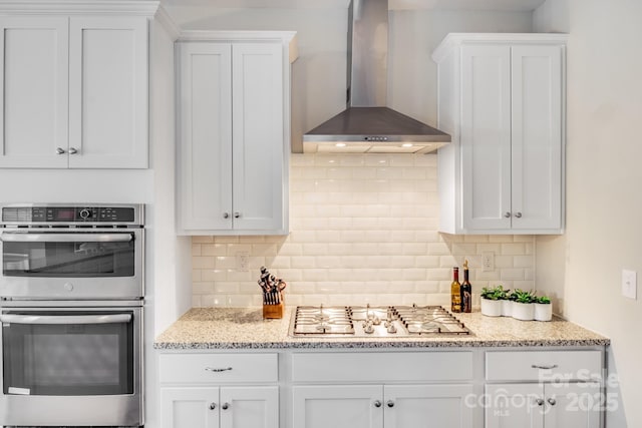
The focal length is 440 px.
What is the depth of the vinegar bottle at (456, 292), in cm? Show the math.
Endpoints: (455, 266), (456, 312)
True span ≈ 28.0 cm
Span in the image = √((456 - 455)² + (312 - 266)²) = 46 px
Distance = focal length × true span / span in the image = 440 × 28.0 / 46 = 267.8 cm
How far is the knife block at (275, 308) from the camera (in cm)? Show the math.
Endpoints: (281, 293), (281, 318)
True span ≈ 14.2 cm
Span in the image = 318 - 293 = 25 px
Distance = focal length × true span / span in the image = 440 × 14.2 / 25 = 249.9 cm
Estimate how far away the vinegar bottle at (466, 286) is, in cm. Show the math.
Endpoints: (466, 260), (466, 312)
True span ≈ 31.5 cm
Span in the image = 312 - 260 = 52 px
Distance = focal length × true span / span in the image = 440 × 31.5 / 52 = 266.5 cm
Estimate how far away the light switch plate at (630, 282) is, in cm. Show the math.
Endpoints: (629, 269), (629, 298)
True span ≈ 12.9 cm
Span in the image = 298 - 269 = 29 px
Distance = focal length × true span / span in the image = 440 × 12.9 / 29 = 195.7 cm
